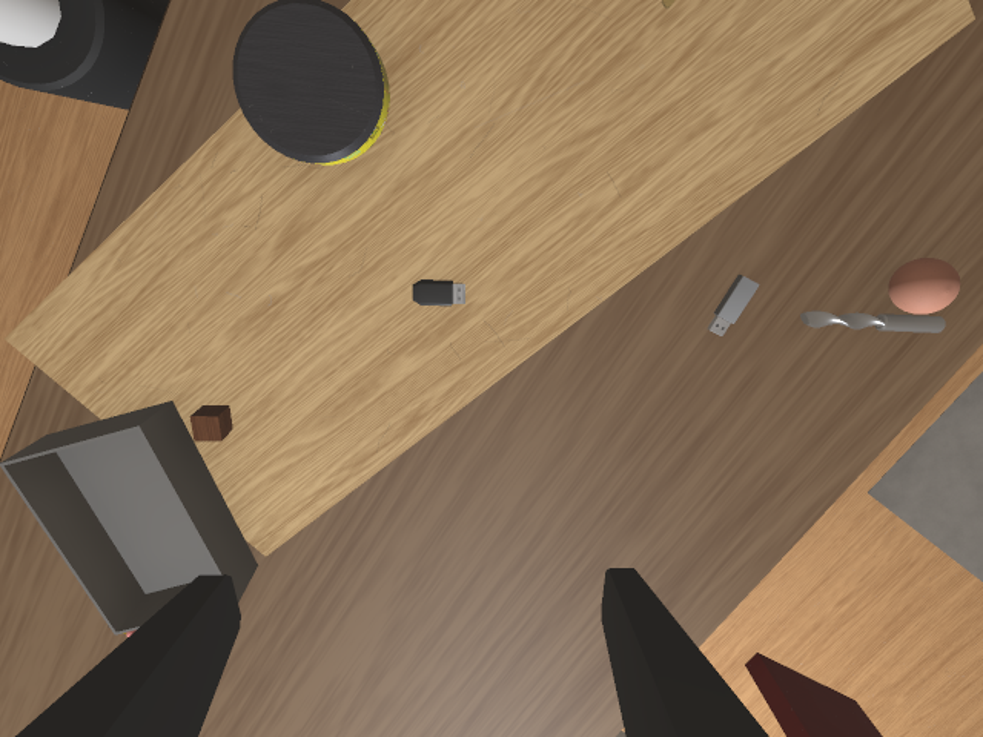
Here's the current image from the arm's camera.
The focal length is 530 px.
To be level with the plug located at (x=733, y=304), the gripper must still advance 297 millimetres.
In this image, the tray located at (x=131, y=512) sits on the gripper's left.
The lateral correction needed for the drill bit located at (x=877, y=321) is to the right.
